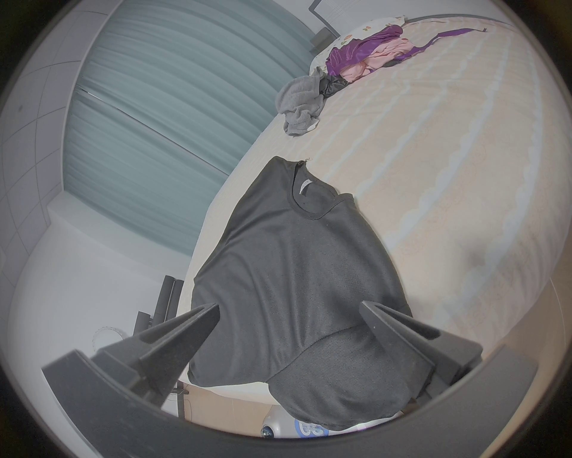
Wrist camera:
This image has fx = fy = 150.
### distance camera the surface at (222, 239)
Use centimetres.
approximately 49.1 cm

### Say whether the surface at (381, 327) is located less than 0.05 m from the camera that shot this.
nope

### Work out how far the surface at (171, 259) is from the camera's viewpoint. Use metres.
approximately 2.118 m

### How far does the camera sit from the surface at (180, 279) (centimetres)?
approximately 207.1 cm

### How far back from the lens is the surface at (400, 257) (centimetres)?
approximately 11.5 cm

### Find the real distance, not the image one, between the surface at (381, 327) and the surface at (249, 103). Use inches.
approximately 67.4 in

